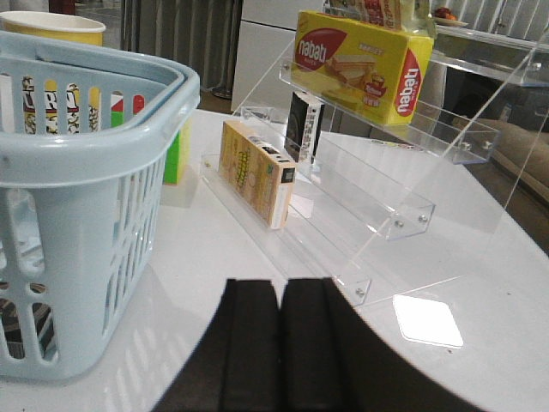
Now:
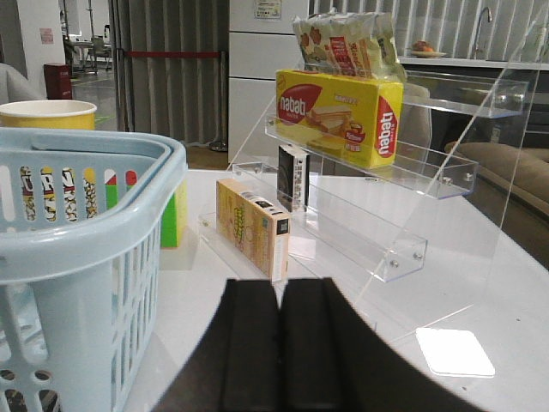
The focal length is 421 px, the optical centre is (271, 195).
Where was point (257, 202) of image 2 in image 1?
[264, 148]
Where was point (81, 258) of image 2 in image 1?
[88, 171]
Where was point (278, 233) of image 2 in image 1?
[282, 181]
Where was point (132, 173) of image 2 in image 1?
[140, 98]
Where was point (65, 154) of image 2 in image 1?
[71, 69]
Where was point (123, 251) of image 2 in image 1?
[130, 172]
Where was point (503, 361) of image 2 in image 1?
[490, 331]
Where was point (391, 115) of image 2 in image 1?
[416, 71]
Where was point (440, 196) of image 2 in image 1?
[456, 162]
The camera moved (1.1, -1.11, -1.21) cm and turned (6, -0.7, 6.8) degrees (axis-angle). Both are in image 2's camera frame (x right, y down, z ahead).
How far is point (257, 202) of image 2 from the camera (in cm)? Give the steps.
In image 1: (264, 148)
Lens distortion: small
Without the rotation = (264, 148) rotated by (-6, 0.7, -6.8) degrees = (266, 193)
Disparity in x = 266 − 257 = 9 px, too small to triangulate
Depth ≈ 51.6 cm
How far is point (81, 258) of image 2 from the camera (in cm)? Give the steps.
In image 1: (88, 171)
Lens distortion: small
Without the rotation = (88, 171) rotated by (-6, 0.7, -6.8) degrees = (95, 237)
Disparity in y = 237 − 258 = -21 px
Pixels from centre = 237 − 195 = 42 px
Depth = (focal length × move down − pixels from centre × move ahead) / disparity = (421 × (-1.11) − 42 × (-1.21)) / (-21) = (-467.31 − (-50.82)) / (-21) = -416.49 / (-21) = 19.8 cm
